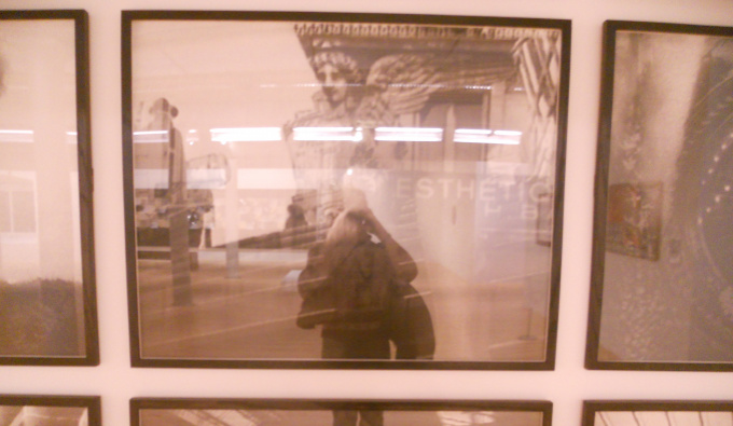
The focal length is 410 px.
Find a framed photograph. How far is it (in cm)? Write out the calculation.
Location: (342, 189)
Edges: (125, 182), (562, 195)
Size in the image = √((562 − 125)² + (195 − 182)²) = 437 px
Actual size ≈ 61.0 cm
Distance = focal length × actual size / size in the image = 410 × 61.0 / 437 = 57.2 cm
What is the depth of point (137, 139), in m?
0.57
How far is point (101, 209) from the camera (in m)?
0.59
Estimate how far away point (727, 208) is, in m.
0.59
